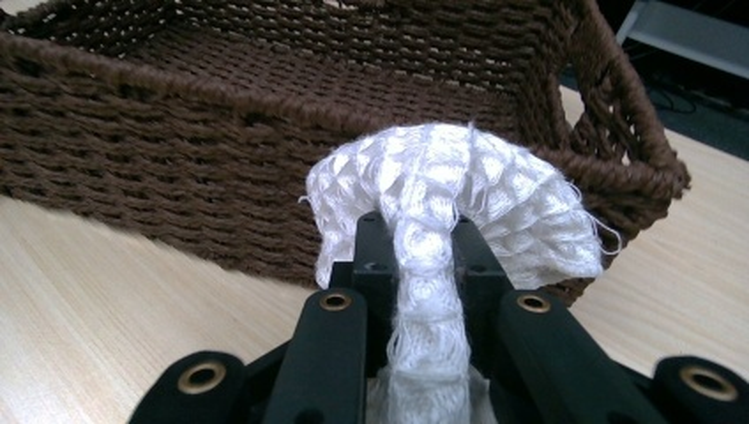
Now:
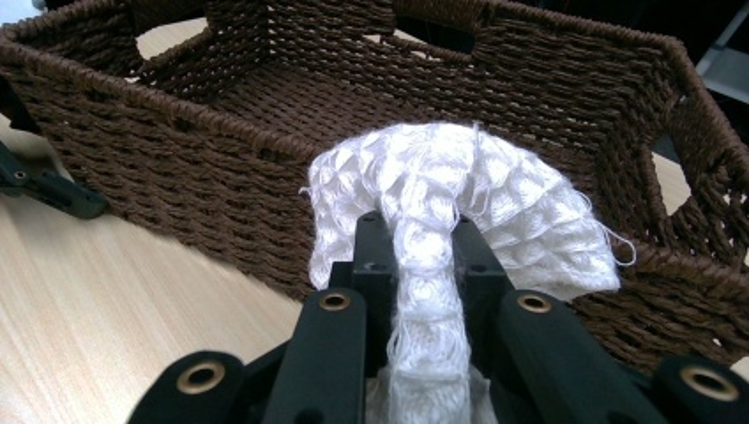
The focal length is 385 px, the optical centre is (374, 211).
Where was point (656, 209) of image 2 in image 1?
[558, 132]
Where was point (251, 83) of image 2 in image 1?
[157, 47]
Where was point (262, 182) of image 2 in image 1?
[133, 127]
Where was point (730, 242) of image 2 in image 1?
[612, 149]
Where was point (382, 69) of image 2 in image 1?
[297, 23]
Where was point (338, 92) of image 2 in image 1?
[254, 51]
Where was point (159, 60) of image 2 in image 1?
[29, 17]
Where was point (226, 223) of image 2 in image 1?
[113, 182]
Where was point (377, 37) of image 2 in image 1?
out of view
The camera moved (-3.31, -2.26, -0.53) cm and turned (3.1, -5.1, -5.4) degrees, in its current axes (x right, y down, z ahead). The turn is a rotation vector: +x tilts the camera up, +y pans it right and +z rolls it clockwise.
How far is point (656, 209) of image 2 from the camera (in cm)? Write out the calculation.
Same point in image 1: (558, 132)
Lens distortion: small
Without the rotation = (558, 132) rotated by (-3.1, 5.1, 5.4) degrees = (606, 170)
Parallax in x = 606 - 656 = -50 px
Pixels from centre = 606 - 374 = 232 px
Depth = (focal length * move right - pixels from centre * move ahead) / parallax = (385 * (-3.31) - 232 * (-0.53)) / (-50) = (-1274.35 - (-122.96)) / (-50) = -1151.39 / (-50) = 23.0 cm
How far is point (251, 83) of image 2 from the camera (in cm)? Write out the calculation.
Same point in image 1: (157, 47)
Lens distortion: small
Without the rotation = (157, 47) rotated by (-3.1, 5.1, 5.4) degrees = (218, 61)
Parallax in x = 218 - 251 = -33 px
Pixels from centre = 218 - 374 = -156 px
Depth = (focal length * move right - pixels from centre * move ahead) / parallax = (385 * (-3.31) - (-156) * (-0.53)) / (-33) = (-1274.35 - 82.68) / (-33) = -1357.03 / (-33) = 41.1 cm
